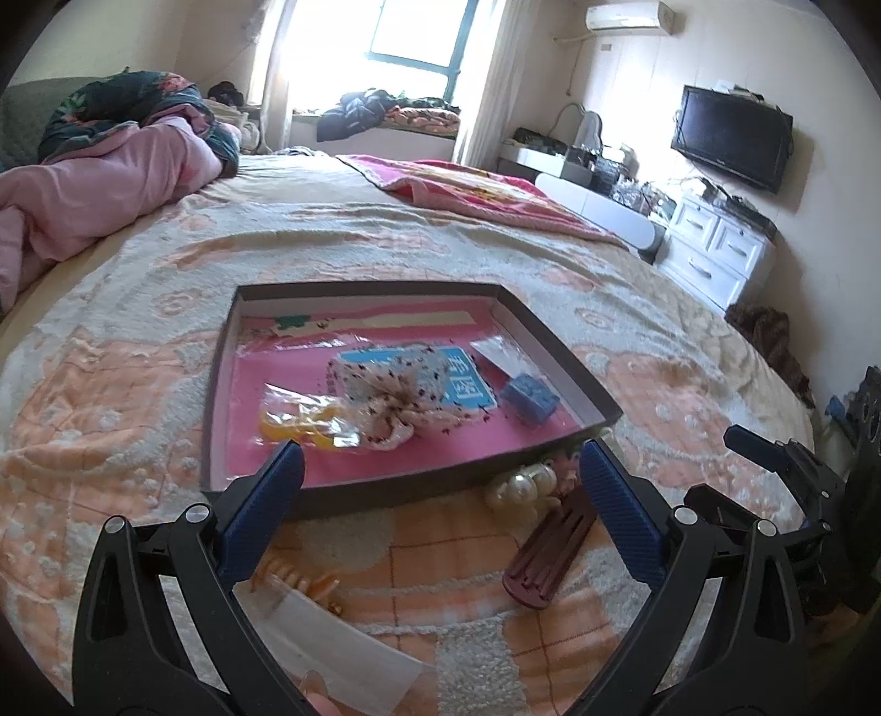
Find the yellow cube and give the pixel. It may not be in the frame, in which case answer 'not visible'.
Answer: not visible
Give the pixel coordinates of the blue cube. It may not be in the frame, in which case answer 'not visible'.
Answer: x=529, y=398
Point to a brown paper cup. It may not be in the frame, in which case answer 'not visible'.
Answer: not visible
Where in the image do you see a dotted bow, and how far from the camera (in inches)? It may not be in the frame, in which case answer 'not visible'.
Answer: x=397, y=397, 9 inches
